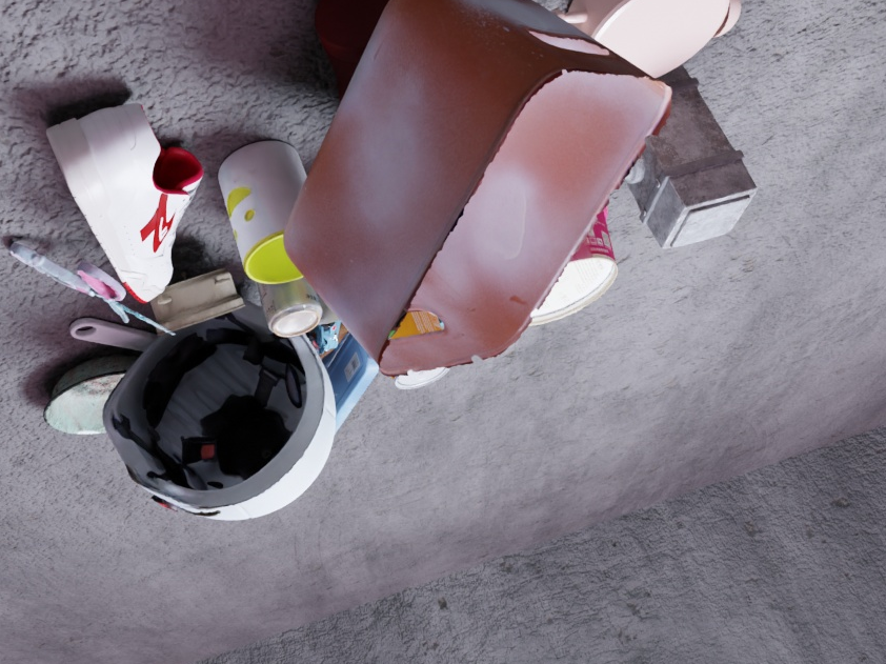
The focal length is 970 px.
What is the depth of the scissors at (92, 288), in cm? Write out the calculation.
Opposite edges: (13, 238), (173, 333)
Actual size across the view ≈ 17.3 cm
Size in pixels = √((173 - 13)² + (333 - 238)²) = 186 px
Distance from the camera = focal length × actual size / size in pixels = 970 × 17.3 / 186 = 90.2 cm
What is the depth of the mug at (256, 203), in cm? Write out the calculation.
Opposite edges: (252, 143), (291, 282)
Actual size across the view ≈ 13.2 cm
Size in pixels = √((291 - 252)² + (282 - 143)²) = 144 px
Distance from the camera = focal length × actual size / size in pixels = 970 × 13.2 / 144 = 88.9 cm
